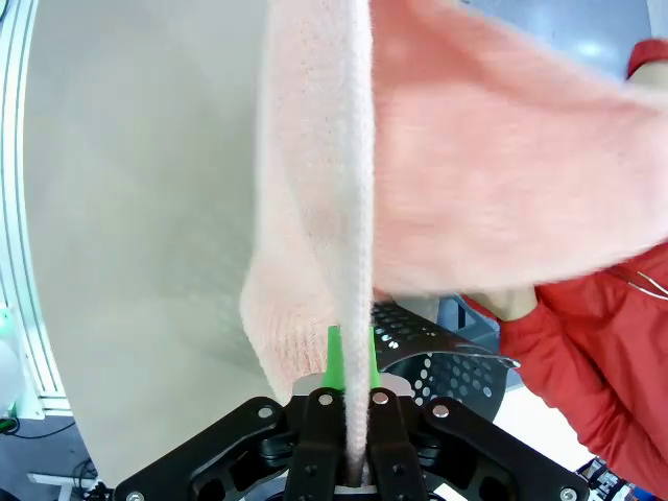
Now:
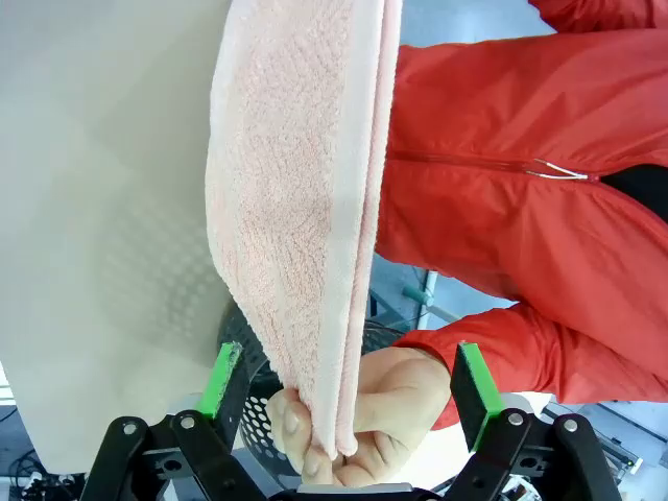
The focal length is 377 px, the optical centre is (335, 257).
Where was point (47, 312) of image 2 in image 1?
[110, 326]
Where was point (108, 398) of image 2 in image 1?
[175, 417]
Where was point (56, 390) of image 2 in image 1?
[119, 407]
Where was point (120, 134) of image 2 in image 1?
[187, 133]
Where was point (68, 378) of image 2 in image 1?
[132, 395]
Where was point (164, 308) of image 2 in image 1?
[240, 324]
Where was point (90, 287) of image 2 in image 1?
[157, 301]
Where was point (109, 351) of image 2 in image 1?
[178, 368]
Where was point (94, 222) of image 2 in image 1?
[161, 231]
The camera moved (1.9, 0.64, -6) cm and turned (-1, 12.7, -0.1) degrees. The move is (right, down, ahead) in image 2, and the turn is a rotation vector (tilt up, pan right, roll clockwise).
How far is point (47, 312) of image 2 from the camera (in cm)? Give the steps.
Same point in image 1: (110, 326)
Lens distortion: too large to triangulate
Estimated depth ≈ 42.1 cm
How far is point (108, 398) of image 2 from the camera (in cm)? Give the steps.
Same point in image 1: (175, 417)
Lens distortion: too large to triangulate
Estimated depth ≈ 49.9 cm
